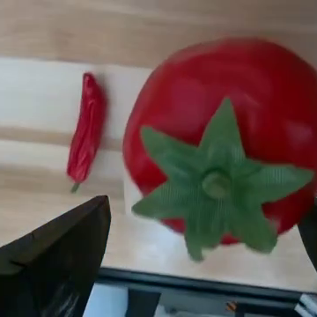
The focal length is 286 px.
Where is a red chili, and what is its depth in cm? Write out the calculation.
Pixel: (84, 129)
Endpoints: (75, 131), (103, 136)
Span in pixels = sqrt((103 - 75)**2 + (136 - 131)**2) = 28 px
Real span ~ 1.3 cm
Distance = focal length * real span / span in pixels = 286 * 1.3 / 28 = 13.3 cm
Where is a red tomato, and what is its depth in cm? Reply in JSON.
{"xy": [230, 144], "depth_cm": 7.1}
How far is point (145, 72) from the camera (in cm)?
12.4
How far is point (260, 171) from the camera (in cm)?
7.2
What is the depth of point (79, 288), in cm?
8.0
